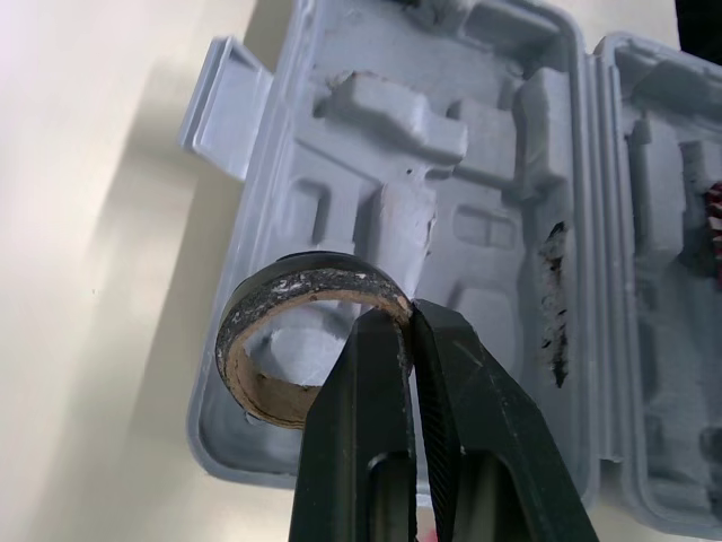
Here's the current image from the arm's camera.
the tape roll at <310, 276> vs pixel <59, 104>, which is further away

pixel <59, 104>

Estimate how far the tape roll at <310, 276> lies from pixel <589, 97> in the physical scene. Report lengths in centimeters. No need to be exact.

16 cm

What distance separates pixel <80, 475> from pixel <59, 104> in centimeters? No need to be exact.

12 cm

Depth to pixel <80, 475>, please. Report lengths in centimeters. No need to be exact.

12 cm

